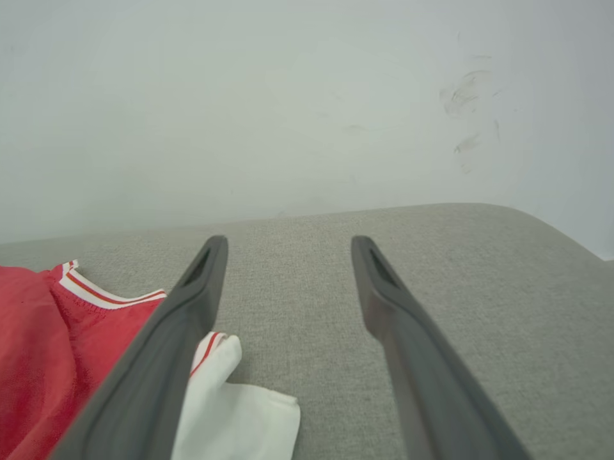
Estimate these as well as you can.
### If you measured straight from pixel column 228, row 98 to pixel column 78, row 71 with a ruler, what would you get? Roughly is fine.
24 cm

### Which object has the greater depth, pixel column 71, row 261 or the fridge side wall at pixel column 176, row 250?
not found

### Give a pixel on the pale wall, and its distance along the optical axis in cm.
column 261, row 96, 51 cm

